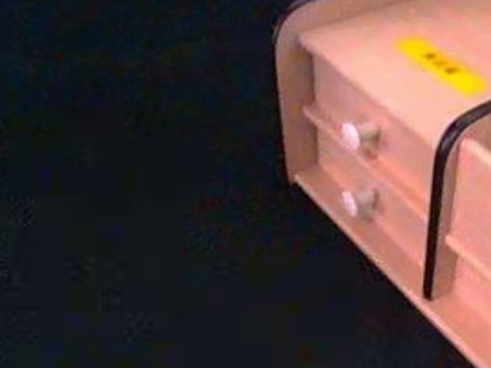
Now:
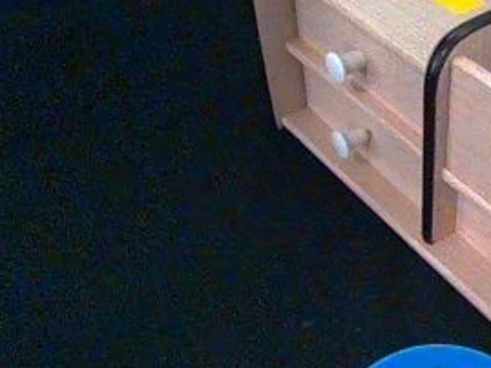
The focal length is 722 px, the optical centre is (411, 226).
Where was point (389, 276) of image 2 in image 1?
[391, 328]
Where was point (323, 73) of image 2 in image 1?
[338, 139]
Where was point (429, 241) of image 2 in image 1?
[429, 297]
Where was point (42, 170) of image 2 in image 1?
[68, 213]
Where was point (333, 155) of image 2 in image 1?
[341, 212]
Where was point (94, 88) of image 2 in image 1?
[117, 136]
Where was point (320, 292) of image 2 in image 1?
[327, 341]
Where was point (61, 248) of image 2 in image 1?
[85, 289]
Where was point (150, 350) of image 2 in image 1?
out of view
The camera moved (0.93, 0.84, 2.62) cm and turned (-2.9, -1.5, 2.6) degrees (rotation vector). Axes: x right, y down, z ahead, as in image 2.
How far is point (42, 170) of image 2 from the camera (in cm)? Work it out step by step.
In image 1: (68, 213)
Lens distortion: small
With the camera's turn undone = (68, 213) rotated by (2.9, 1.5, -2.6) degrees = (89, 192)
Shift in x = 89 - 42 = 47 px
Pixels from centre = 89 - 411 = -322 px
Depth = (focal length · move right - pixels from centre · move ahead) / shift = (722 · 0.93 - (-322) · 2.62) / 47 = (671.46 - (-843.64)) / 47 = 1515.1 / 47 = 32.2 cm
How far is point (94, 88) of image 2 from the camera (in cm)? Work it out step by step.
In image 1: (117, 136)
Lens distortion: small
With the camera's turn undone = (117, 136) rotated by (2.9, 1.5, -2.6) degrees = (132, 113)
Shift in x = 132 - 94 = 38 px
Pixels from centre = 132 - 411 = -279 px
Depth = (focal length · move right - pixels from centre · move ahead) / shift = (722 · 0.93 - (-279) · 2.62) / 38 = (671.46 - (-730.98)) / 38 = 1402.44 / 38 = 36.9 cm
